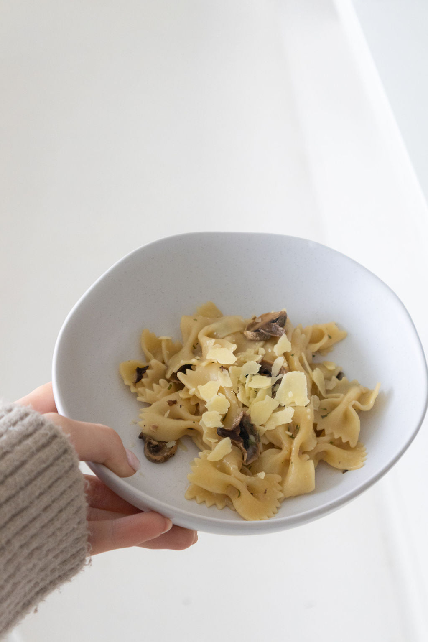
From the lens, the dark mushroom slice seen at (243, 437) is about 45 cm away.
